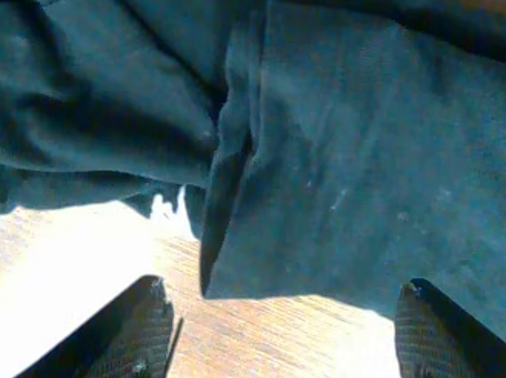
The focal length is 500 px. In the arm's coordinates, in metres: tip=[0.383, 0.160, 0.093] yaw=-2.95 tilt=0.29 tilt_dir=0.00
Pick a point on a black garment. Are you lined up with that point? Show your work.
Black garment: pixel (397, 162)
Spot straight below the gripper: (346, 147)
Error right in the image ≈ 0.015 m
Error up in the image ≈ -0.005 m
Image right, in the arm's axes = (cos(yaw), sin(yaw)) = (cos(-2.95), sin(-2.95)) = (-0.982, -0.190)
Image up, in the arm's axes = (-sin(yaw), cos(yaw)) = (0.190, -0.982)
Move = error right * image right + error up * image up = 0.015 * (-0.982, -0.190) + (-0.005) * (0.190, -0.982) = (-0.016, 0.002) m
Target = tip + move = (0.383, 0.160) + (-0.016, 0.002) = (0.367, 0.162) m
Distance to move = sqrt((-0.016)^2 + 0.002^2) = 0.016 m
Lined up (within 0.02 m)? 0.016 < 0.02, so yes
